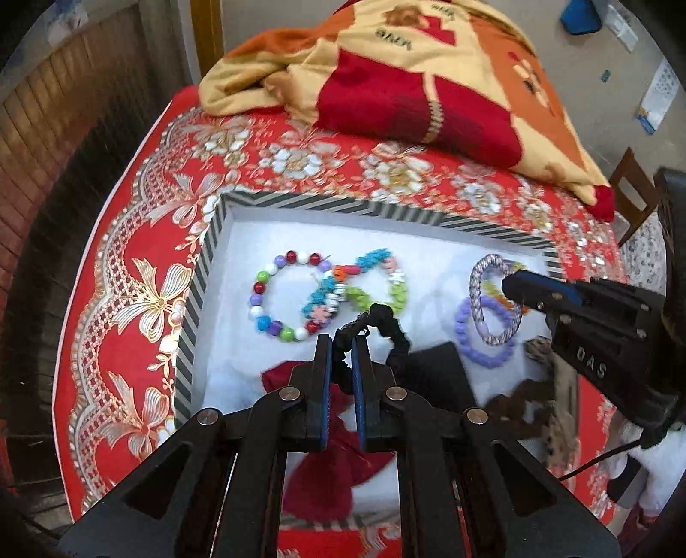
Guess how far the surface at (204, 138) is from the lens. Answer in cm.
Maybe 25.0 cm.
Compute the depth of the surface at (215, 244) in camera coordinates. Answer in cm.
The camera is 18.0 cm from the surface at (215, 244).
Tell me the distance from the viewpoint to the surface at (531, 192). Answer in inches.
11.8 in.
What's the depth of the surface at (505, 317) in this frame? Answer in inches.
8.2 in, roughly.
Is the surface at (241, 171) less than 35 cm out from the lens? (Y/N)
Y
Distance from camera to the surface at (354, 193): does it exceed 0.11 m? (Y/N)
Y
